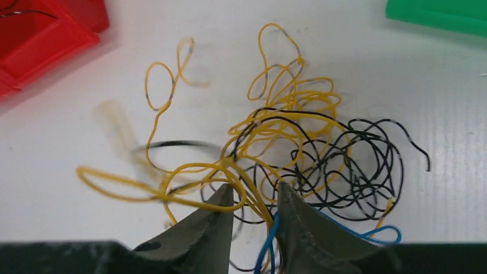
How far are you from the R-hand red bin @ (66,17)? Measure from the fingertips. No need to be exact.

0.20 m

